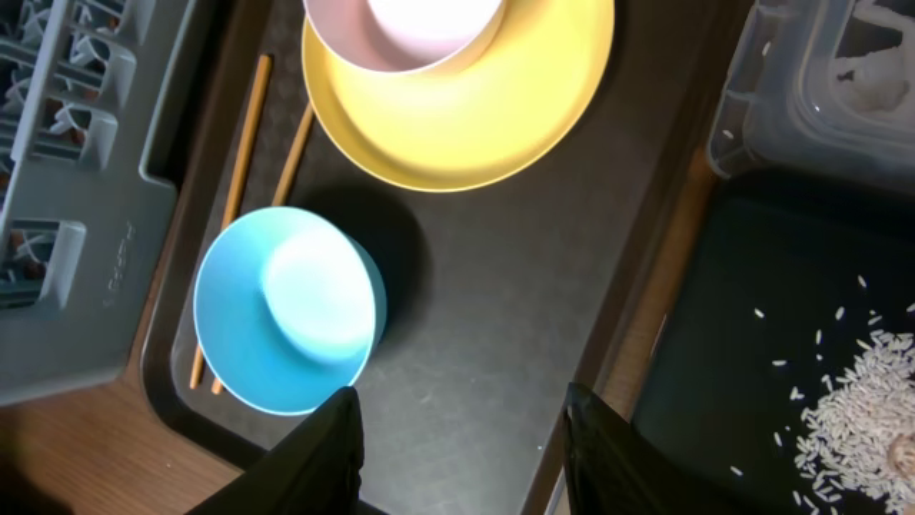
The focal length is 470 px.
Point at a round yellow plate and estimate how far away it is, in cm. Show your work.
Location: (436, 129)
Opposite edges: (316, 112), (598, 84)
Span in the image = √((598 - 316)² + (112 - 84)²) = 283 px
Physical span ≈ 16.8 cm
Depth = focal length × physical span / span in the image = 470 × 16.8 / 283 = 27.9 cm
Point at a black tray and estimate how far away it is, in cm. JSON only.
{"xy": [509, 258], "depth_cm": 28.0}
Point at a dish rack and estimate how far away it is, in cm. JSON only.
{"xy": [96, 55], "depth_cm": 26.6}
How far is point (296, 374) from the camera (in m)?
0.30
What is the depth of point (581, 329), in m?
0.27
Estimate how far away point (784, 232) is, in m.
0.24
